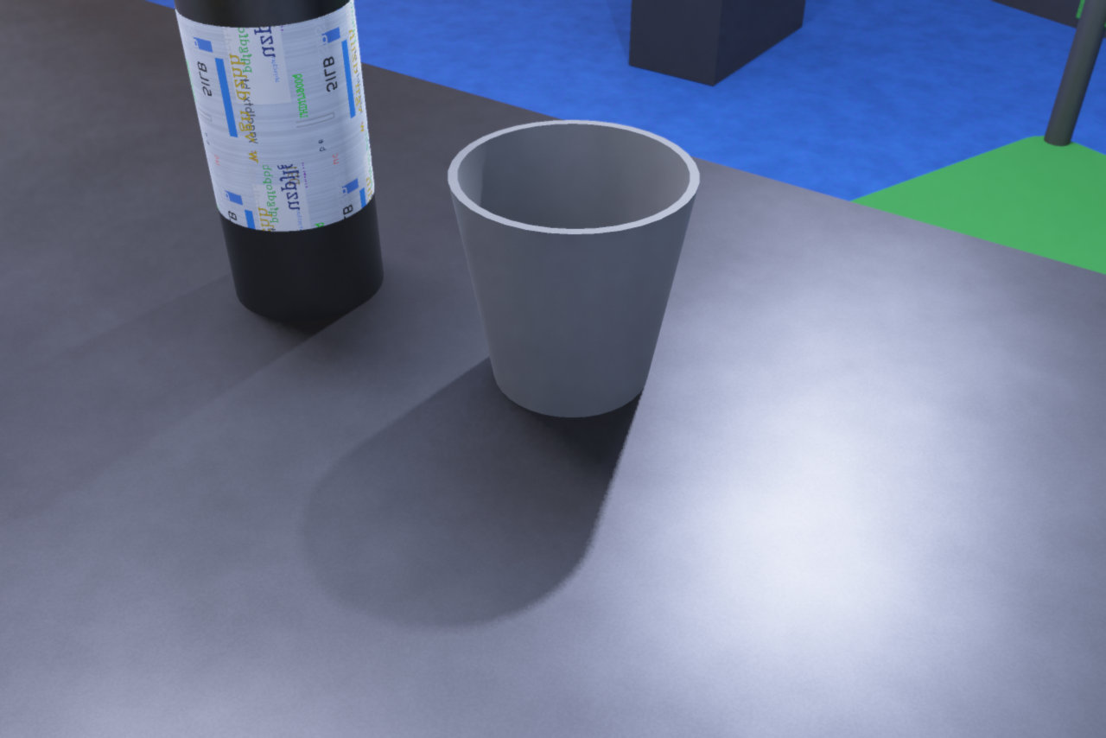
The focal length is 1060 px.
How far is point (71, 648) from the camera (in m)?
0.286
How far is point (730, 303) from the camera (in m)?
0.422
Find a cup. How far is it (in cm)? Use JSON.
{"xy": [572, 283], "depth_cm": 32.1}
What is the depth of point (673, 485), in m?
0.338
